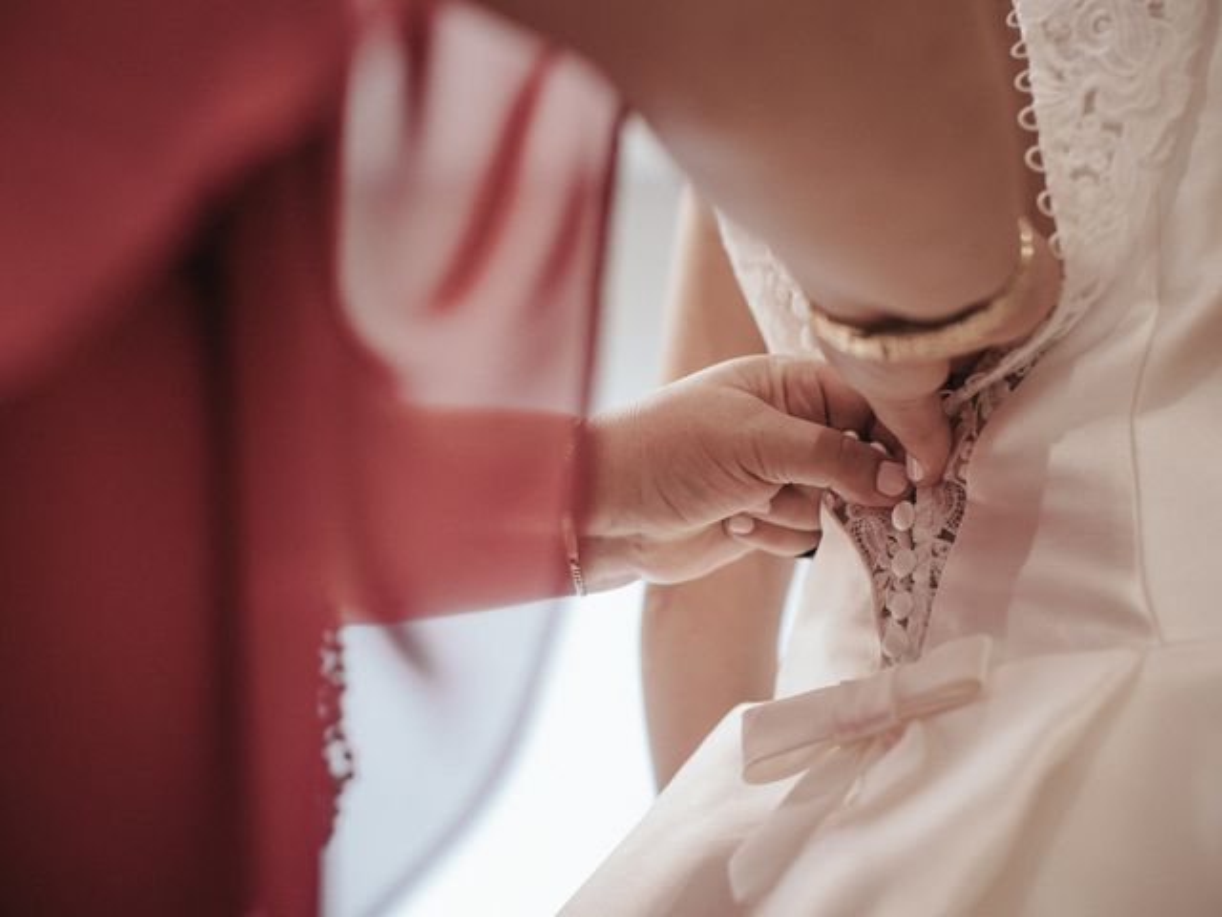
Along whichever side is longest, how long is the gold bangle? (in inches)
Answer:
2.5 in
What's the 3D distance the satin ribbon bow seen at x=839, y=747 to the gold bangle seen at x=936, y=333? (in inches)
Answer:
6.3 in
